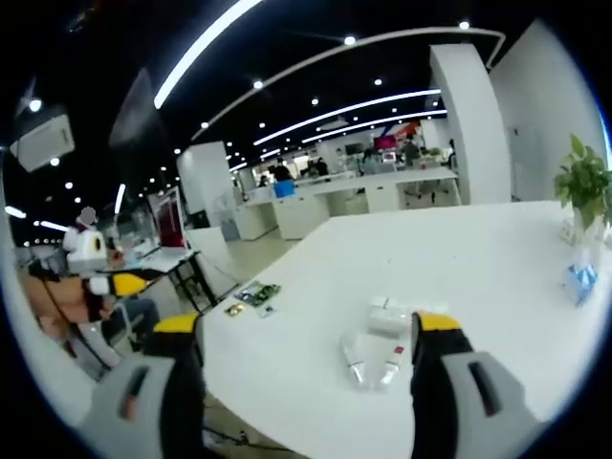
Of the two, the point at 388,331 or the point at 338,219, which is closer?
the point at 388,331

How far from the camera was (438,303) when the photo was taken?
0.364 metres

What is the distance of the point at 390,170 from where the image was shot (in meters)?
3.496

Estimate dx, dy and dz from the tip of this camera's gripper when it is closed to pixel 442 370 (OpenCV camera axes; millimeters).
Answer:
(39, -2, -81)

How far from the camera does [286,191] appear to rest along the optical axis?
10.574ft

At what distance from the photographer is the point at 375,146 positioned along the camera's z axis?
456.5 centimetres

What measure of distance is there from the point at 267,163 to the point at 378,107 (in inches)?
137.55

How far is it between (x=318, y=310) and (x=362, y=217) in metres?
0.776

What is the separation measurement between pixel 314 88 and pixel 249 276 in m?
3.562

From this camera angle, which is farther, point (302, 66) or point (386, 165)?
point (386, 165)

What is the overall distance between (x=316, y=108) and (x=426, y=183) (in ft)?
10.245

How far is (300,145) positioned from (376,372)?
5.520m

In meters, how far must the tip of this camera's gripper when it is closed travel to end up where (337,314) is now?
0.368

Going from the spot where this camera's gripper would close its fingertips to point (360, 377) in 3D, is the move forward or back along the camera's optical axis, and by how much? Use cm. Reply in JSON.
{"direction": "forward", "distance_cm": 13.1}

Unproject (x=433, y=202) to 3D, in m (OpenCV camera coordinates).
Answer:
(2.052, -0.408, 2.779)

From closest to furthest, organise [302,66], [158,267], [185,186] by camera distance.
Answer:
[158,267], [302,66], [185,186]

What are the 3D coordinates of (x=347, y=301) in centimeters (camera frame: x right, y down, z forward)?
(10.4, 19.3, 48.7)

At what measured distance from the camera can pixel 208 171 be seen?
4121mm

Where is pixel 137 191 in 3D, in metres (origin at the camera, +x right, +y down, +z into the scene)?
(-4.371, -0.914, 3.693)

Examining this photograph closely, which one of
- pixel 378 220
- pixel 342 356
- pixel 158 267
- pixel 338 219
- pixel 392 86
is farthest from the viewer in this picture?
pixel 392 86

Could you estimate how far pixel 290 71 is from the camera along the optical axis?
2.290m

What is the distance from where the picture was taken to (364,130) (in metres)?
5.031

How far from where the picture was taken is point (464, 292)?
35.7cm

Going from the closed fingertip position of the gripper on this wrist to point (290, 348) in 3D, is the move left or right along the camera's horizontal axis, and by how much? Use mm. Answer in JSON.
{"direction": "left", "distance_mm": 49}

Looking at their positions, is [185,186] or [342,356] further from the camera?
[185,186]

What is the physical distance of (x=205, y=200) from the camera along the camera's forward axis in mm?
4022

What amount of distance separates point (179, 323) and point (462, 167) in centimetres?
306.0
